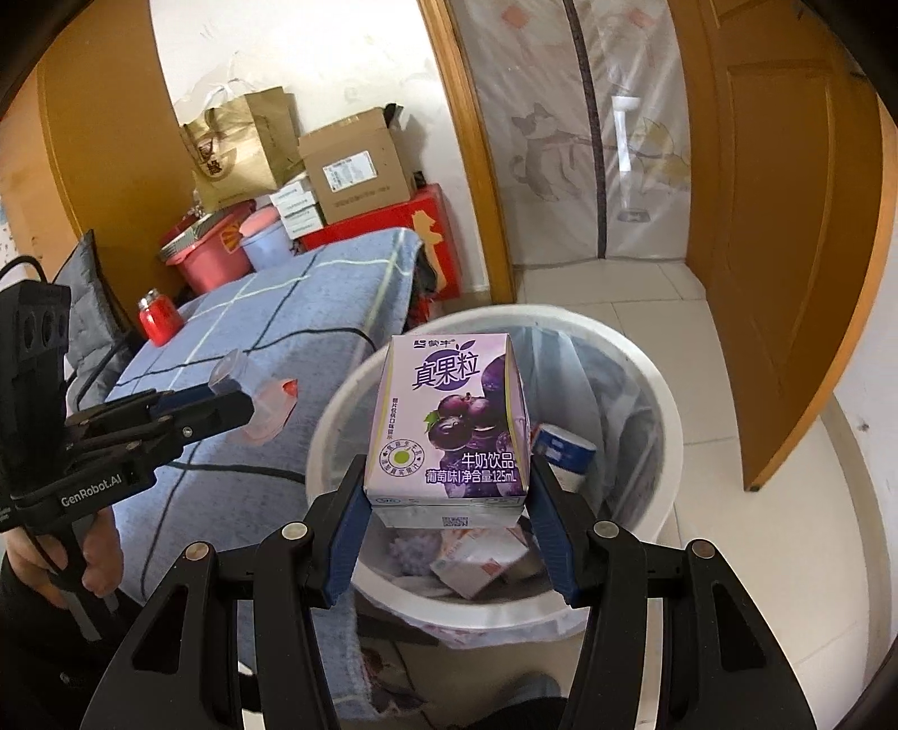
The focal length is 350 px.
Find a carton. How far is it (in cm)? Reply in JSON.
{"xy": [450, 429], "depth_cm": 11.1}
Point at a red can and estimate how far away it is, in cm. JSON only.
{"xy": [160, 320], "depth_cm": 49.1}
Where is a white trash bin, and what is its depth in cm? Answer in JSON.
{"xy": [644, 450], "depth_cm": 19.6}
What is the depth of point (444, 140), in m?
0.795
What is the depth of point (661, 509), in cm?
13.7
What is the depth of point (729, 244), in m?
0.695
